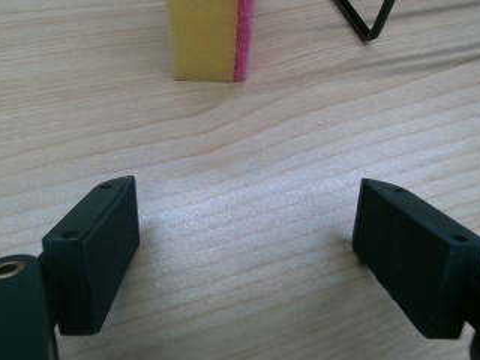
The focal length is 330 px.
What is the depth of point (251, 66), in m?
0.145
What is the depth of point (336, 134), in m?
0.128
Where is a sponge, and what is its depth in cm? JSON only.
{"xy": [210, 23], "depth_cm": 11.5}
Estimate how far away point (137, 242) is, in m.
0.104
